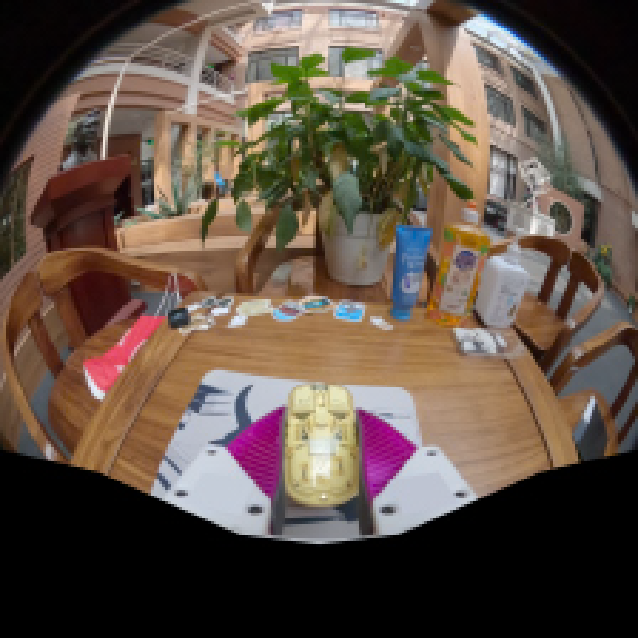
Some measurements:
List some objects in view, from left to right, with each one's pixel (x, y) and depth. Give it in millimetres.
1. sticker: [254, 306]; 445 mm
2. sticker: [286, 311]; 433 mm
3. wooden chair: [306, 274]; 959 mm
4. sticker: [311, 303]; 459 mm
5. sticker: [351, 311]; 439 mm
6. blue tube: [411, 243]; 353 mm
7. orange liquid bottle: [465, 249]; 329 mm
8. clear plastic packet: [468, 340]; 352 mm
9. white pump bottle: [502, 289]; 354 mm

